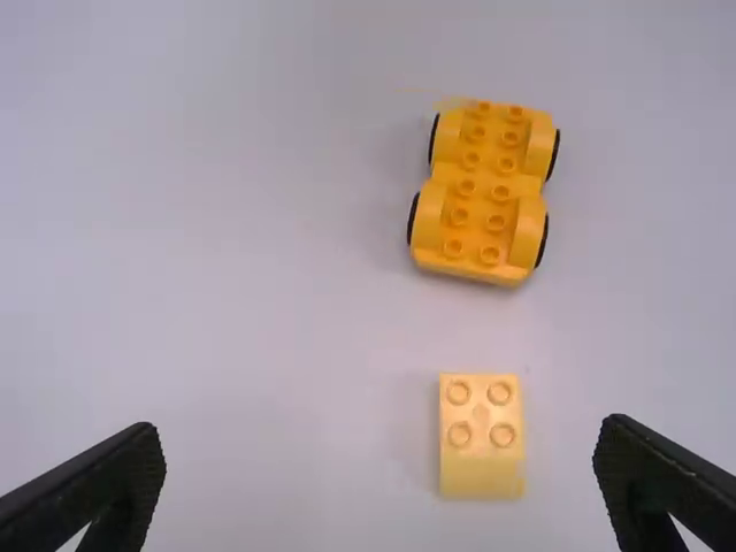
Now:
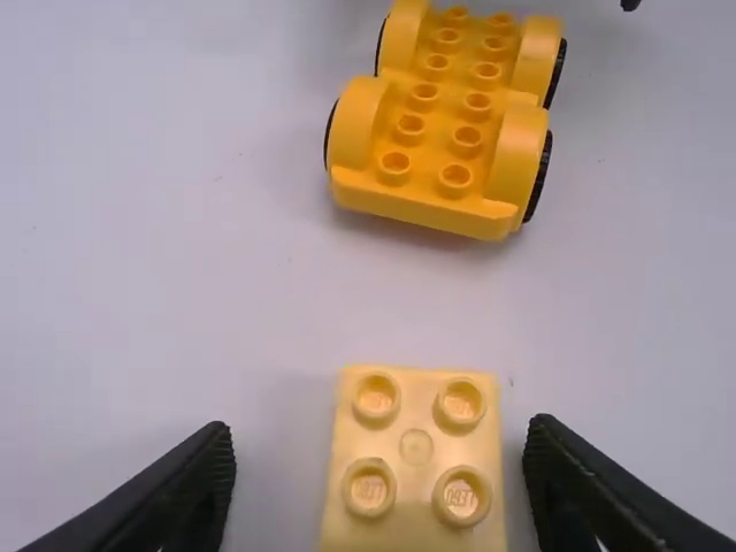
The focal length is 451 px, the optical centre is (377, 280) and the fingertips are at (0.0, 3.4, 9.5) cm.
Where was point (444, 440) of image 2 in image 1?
[493, 409]
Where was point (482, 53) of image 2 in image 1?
[502, 146]
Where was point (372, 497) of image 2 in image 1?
[462, 437]
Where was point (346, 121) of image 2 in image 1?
[423, 219]
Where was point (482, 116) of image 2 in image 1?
[504, 202]
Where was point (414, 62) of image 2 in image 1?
[457, 157]
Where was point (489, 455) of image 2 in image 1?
[515, 416]
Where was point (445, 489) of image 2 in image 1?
[495, 432]
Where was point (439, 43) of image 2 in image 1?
[473, 139]
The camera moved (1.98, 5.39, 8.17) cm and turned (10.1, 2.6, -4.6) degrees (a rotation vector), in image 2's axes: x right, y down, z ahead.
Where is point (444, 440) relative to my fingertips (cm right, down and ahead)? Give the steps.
In image 1: (493, 409)
Lens distortion: small
Without the rotation = (493, 409) rotated by (-10.1, -2.6, 4.6) degrees = (464, 508)
Disparity in y = 508 - 440 = 68 px
Pixels from centre = 508 - 280 = 228 px
Depth = (focal length * move down - pixels from centre * move ahead) / disparity = (451 * 5.39 - 228 * 8.17) / 68 = (2430.89 - 1862.76) / 68 = 568.13 / 68 = 8.4 cm
Right of the camera = (x - centre x) * depth / focal length = (444 - 377) * 8.4 / 451 = 1.2 cm
Down from the camera = (y - centre y) * depth / focal length = (440 - 280) * 8.4 / 451 = 3.0 cm
From the fingertips = (right, down, depth) - fingertips = (1.2, 3.0, 8.4) - (0.0, 3.4, 9.5) = (1.2, -0.4, -1.1) cm
Between the fingers? yes
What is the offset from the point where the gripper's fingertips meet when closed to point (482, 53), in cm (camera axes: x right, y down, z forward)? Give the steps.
In image 1: (502, 146)
Lens distortion: small
Without the rotation = (502, 146) rotated by (-10.1, -2.6, 4.6) degrees = (483, 239)
Disparity in y = 239 - 53 = 186 px
Pixels from centre = 239 - 280 = -41 px
Depth = (focal length * move down - pixels from centre * move ahead) / disparity = (451 * 5.39 - (-41) * 8.17) / 186 = (2430.89 - (-334.97)) / 186 = 2765.86 / 186 = 14.9 cm
Right of the camera = (x - centre x) * depth / focal length = (482 - 377) * 14.9 / 451 = 3.5 cm
Down from the camera = (y - centre y) * depth / focal length = (53 - 280) * 14.9 / 451 = -7.5 cm
From the fingertips = (right, down, depth) - fingertips = (3.5, -7.5, 14.9) - (0.0, 3.4, 9.5) = (3.5, -10.9, 5.4) cm
Between the fingers? no
